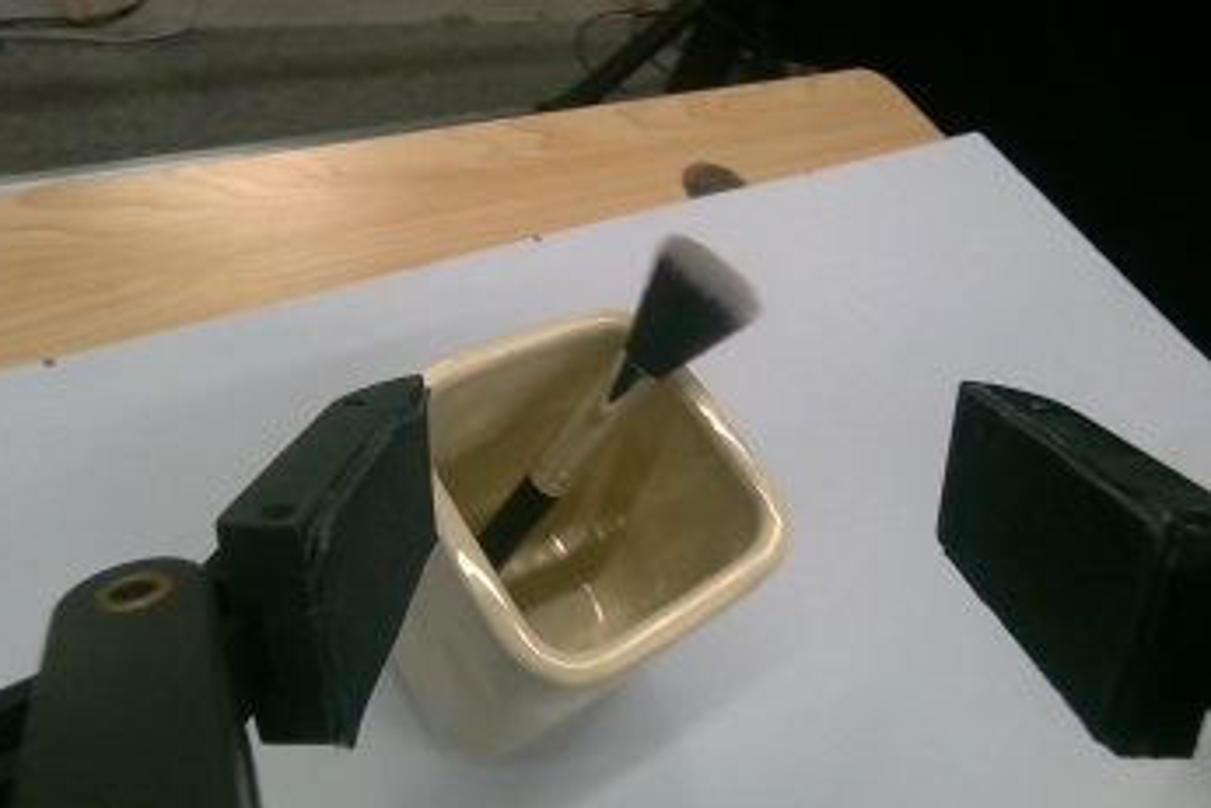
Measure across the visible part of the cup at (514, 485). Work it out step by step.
Real span: about 8.1 cm
Opposite edges: (431, 368), (638, 659)
Apparent span = sqrt((638 - 431)^2 + (659 - 368)^2) = 357 px
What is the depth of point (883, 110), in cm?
58.8
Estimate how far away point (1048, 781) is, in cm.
30.2
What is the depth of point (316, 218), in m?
0.36
